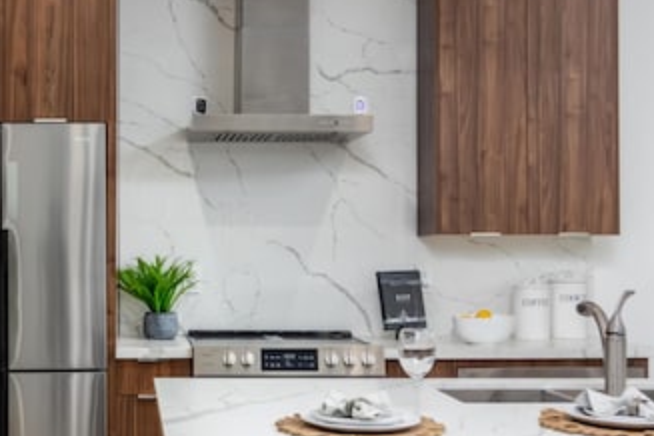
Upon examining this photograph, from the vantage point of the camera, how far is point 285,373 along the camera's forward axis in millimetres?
3999

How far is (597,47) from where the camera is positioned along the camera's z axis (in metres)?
4.42

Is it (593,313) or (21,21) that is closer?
(593,313)

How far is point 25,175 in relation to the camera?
3.90 m

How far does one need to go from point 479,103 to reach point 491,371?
1.12 meters

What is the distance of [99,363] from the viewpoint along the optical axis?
3.91m

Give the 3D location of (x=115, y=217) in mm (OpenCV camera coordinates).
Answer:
(-810, -4, 4018)

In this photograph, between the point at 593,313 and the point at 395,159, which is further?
the point at 395,159

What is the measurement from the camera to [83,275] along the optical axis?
3902 mm

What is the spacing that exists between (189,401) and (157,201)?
7.11 feet

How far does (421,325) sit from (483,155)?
2.49 feet

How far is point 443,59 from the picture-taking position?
4376 millimetres

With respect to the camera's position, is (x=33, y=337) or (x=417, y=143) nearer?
(x=33, y=337)

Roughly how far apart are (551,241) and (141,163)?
1832 mm

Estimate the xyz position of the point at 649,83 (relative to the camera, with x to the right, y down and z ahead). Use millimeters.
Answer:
(1416, -592, 4766)

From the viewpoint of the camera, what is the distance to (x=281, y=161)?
4.64m

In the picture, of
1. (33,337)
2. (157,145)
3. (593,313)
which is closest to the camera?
(593,313)

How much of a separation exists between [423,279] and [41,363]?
5.62ft

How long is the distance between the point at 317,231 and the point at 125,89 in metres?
1.03

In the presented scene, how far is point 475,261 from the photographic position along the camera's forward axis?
4.70 metres

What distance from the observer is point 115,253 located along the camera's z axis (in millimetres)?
3995

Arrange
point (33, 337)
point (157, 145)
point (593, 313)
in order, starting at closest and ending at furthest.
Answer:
point (593, 313) → point (33, 337) → point (157, 145)

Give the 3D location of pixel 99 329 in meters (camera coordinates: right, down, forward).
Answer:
(-0.85, 0.41, 3.91)
